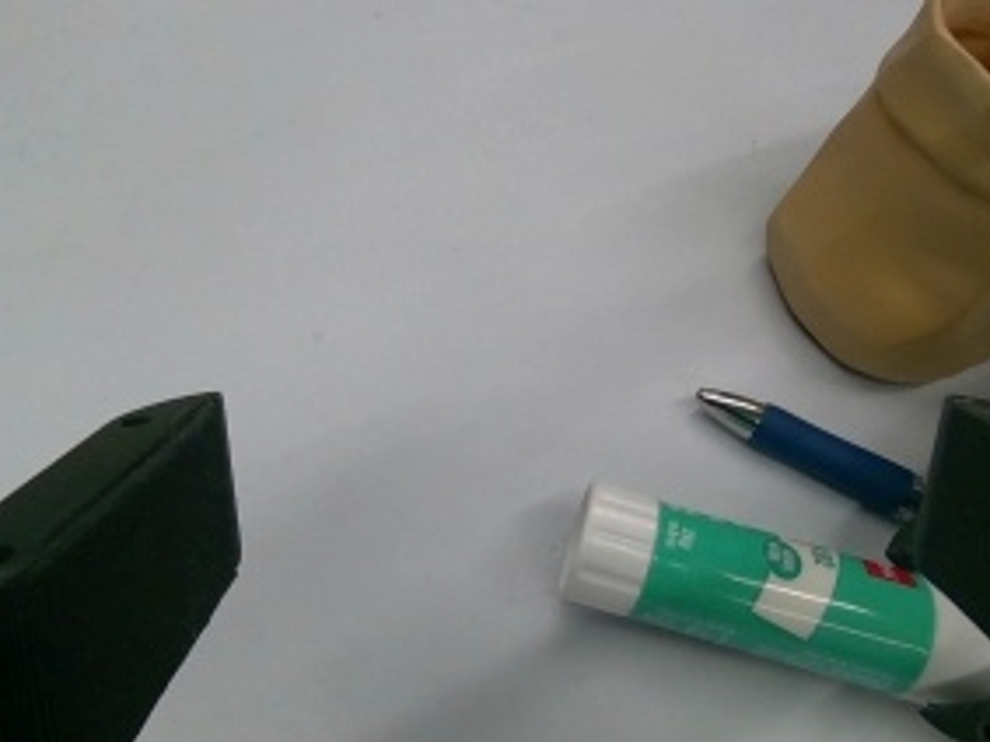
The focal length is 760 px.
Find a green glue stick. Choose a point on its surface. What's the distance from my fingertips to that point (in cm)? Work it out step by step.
Where the fingertips would meet: pixel (595, 433), depth ≈ 11.2 cm
Green glue stick: pixel (781, 600), depth ≈ 14.5 cm
Forward = object depth - fingertip depth = 14.5 - 11.2 = 3.3 cm
Right of the fingertips ≈ 3.9 cm
Down from the fingertips ≈ 3.3 cm
Total distance = √(forward² + right² + down²) = √(3.3² + 3.9² + 3.3²) = 6.1 cm
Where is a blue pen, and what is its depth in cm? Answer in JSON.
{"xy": [858, 474], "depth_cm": 18.0}
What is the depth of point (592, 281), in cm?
21.1
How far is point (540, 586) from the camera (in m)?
0.164
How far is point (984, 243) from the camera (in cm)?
16.3
